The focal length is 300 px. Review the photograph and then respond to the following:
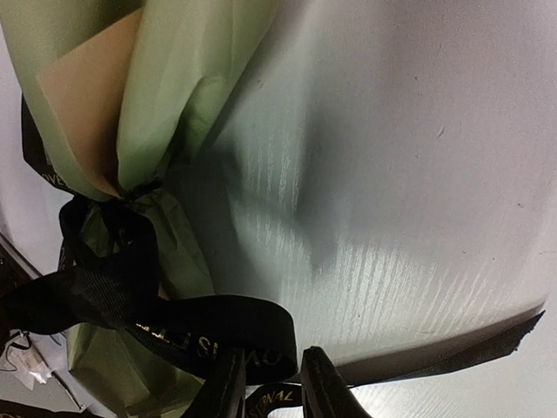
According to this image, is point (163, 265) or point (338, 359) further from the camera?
point (338, 359)

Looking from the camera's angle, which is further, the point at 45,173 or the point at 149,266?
the point at 45,173

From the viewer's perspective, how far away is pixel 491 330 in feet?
0.357

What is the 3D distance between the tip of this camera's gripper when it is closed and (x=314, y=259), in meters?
0.054

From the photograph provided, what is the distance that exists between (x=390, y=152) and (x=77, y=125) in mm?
111

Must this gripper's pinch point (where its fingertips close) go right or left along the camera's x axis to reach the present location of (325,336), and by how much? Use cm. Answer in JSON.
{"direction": "right", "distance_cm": 2.7}

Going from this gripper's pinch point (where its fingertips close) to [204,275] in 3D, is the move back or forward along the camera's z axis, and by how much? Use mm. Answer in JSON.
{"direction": "forward", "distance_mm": 35}

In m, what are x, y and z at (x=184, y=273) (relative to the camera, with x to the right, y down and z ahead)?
(-0.037, 0.027, 0.120)

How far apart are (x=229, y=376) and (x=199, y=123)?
0.081 metres

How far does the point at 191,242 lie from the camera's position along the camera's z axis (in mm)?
132

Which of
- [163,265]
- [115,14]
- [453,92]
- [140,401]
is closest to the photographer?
[115,14]

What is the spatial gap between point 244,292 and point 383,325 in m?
0.077

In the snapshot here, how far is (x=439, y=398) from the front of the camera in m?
0.133

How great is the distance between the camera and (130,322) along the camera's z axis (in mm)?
91

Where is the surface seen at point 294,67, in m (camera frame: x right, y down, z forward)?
(0.009, -0.057, 0.111)

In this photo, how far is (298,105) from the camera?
11.6cm

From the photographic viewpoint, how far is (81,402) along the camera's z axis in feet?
1.917

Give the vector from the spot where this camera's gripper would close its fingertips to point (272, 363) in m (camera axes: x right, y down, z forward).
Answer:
(-0.002, 0.004, 0.005)

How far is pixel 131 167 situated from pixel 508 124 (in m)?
0.138

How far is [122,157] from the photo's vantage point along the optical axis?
92 mm

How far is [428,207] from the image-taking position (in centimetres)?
10.7

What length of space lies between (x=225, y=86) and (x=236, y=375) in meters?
0.081

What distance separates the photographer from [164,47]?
0.064 meters

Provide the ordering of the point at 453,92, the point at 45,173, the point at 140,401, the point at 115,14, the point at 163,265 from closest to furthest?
1. the point at 115,14
2. the point at 453,92
3. the point at 163,265
4. the point at 140,401
5. the point at 45,173

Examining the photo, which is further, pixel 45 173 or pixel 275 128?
pixel 45 173

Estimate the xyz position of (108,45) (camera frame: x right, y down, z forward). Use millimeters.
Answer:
(-47, -47, 69)
